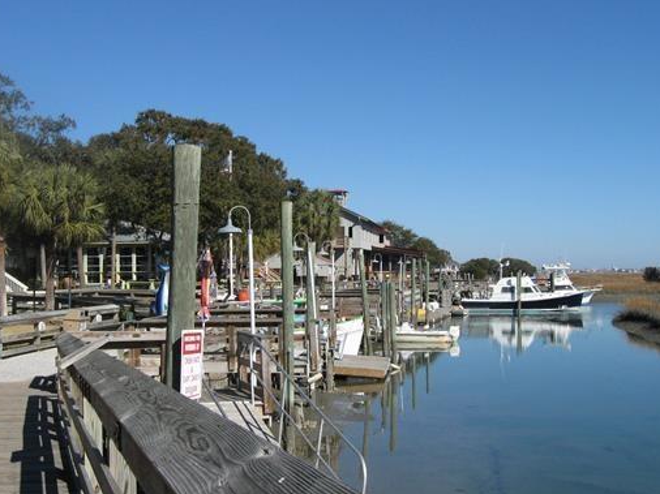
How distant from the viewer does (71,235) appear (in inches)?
1194

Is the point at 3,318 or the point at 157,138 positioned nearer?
the point at 3,318

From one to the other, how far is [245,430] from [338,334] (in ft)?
83.4

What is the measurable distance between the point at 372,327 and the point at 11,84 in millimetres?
41106

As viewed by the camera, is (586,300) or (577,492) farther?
(586,300)

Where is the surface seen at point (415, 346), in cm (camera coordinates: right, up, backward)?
(400, -464, -3688)

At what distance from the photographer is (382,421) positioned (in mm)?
20057

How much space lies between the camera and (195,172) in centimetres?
762

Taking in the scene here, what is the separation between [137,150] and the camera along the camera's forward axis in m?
37.2

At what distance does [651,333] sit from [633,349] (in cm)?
768

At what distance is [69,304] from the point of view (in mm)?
29901

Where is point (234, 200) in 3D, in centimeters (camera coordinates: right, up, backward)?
(-426, 208, -3490)

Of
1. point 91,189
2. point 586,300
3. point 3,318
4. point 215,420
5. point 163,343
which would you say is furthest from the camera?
point 586,300

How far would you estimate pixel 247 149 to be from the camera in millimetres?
47052

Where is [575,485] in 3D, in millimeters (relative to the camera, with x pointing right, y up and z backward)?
(4381, -4254, -14056)

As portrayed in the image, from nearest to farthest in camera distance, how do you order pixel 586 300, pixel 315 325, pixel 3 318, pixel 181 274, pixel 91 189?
pixel 181 274, pixel 3 318, pixel 315 325, pixel 91 189, pixel 586 300

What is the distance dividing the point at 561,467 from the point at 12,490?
38.2 ft

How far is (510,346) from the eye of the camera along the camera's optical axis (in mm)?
42720

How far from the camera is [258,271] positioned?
46.3 metres

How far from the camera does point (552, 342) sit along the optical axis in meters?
45.0

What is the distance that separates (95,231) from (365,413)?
15.9 metres

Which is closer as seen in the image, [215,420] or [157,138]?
[215,420]

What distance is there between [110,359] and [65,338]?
182 inches
